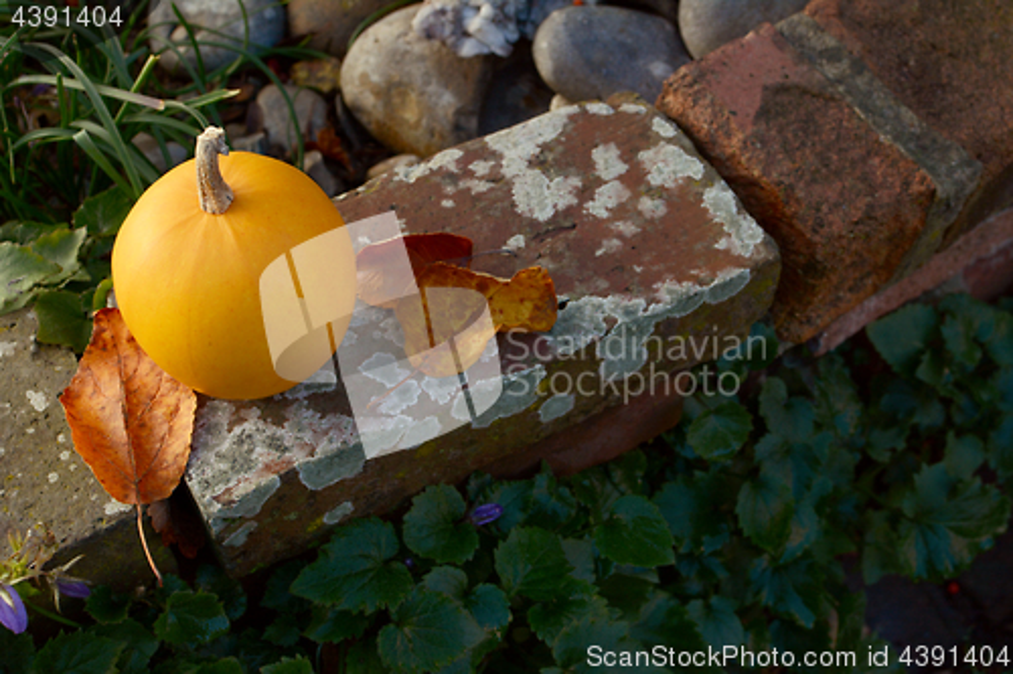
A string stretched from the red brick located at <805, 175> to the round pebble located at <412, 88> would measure 20.0 centimetres.
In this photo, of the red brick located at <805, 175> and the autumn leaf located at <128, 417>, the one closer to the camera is the autumn leaf.
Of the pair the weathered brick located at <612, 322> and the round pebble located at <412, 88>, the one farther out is the round pebble.
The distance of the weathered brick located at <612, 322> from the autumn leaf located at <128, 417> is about 15.5 centimetres.
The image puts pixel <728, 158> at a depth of 34.9 centimetres.
